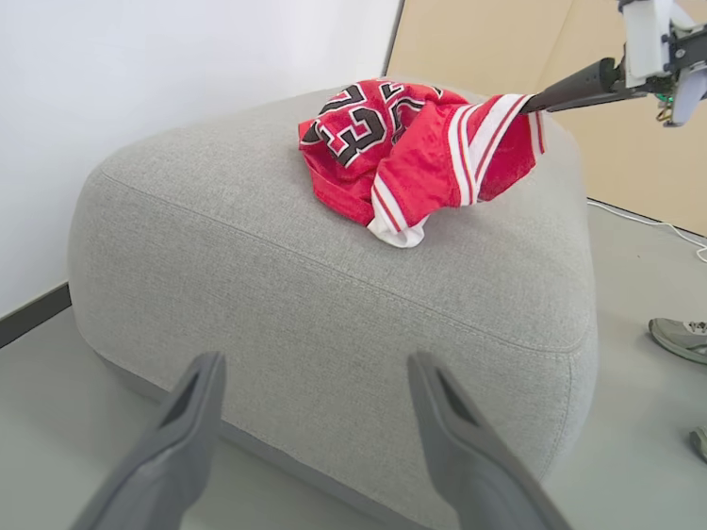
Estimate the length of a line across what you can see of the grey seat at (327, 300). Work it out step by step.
Real span ~ 52.3 cm
Edges: (67, 259), (597, 343)
Span in the image = sqrt((597 - 67)**2 + (343 - 259)**2) = 537 px
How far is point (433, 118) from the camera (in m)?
0.389
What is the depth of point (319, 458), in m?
0.469
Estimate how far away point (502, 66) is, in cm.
154.6
